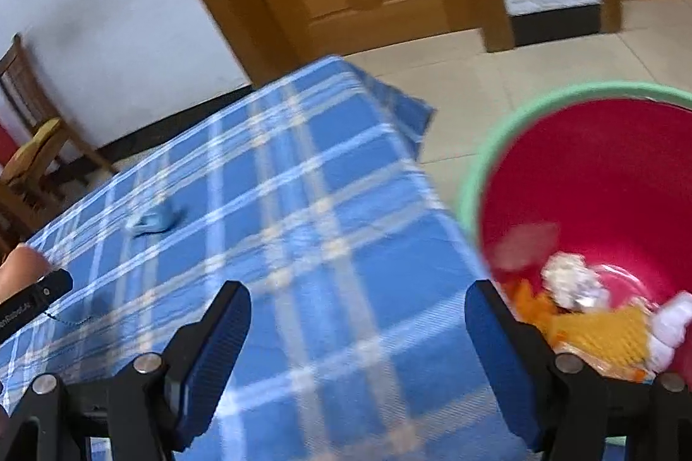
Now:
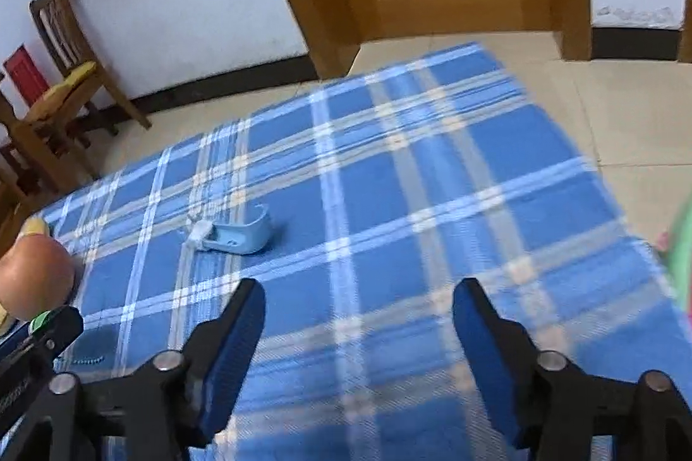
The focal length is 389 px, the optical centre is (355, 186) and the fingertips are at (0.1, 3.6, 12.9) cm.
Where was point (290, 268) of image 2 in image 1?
[185, 234]
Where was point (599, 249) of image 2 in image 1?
[381, 183]
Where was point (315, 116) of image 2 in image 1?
[212, 133]
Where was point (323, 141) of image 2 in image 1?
[215, 148]
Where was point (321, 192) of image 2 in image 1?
[208, 183]
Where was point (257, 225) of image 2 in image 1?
[164, 210]
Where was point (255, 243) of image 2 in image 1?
[164, 221]
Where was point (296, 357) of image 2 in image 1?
[184, 286]
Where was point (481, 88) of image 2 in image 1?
[326, 89]
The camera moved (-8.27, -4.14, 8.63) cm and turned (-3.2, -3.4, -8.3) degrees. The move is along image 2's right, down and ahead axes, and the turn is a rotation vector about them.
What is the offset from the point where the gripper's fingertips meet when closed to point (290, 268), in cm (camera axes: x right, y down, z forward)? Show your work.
In image 1: (185, 234)
Lens distortion: too large to triangulate
Depth: about 20.4 cm
Right of the camera = (x - centre x) * depth / focal length = (290 - 355) * 20.4 / 389 = -3.4 cm
Down from the camera = (y - centre y) * depth / focal length = (268 - 186) * 20.4 / 389 = 4.3 cm
From the fingertips = (right, down, depth) - fingertips = (-3.4, 4.3, 20.4) - (0.1, 3.6, 12.9) = (-3.5, 0.7, 7.5) cm
Between the fingers? no
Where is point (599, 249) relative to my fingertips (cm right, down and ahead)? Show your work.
In image 1: (381, 183)
Lens distortion: too large to triangulate
Depth: about 15.5 cm
Right of the camera: about 11.4 cm
Down from the camera: about 2.9 cm
From the fingertips = (right, down, depth) - fingertips = (11.4, 2.9, 15.5) - (0.1, 3.6, 12.9) = (11.3, -0.7, 2.6) cm
Between the fingers? no
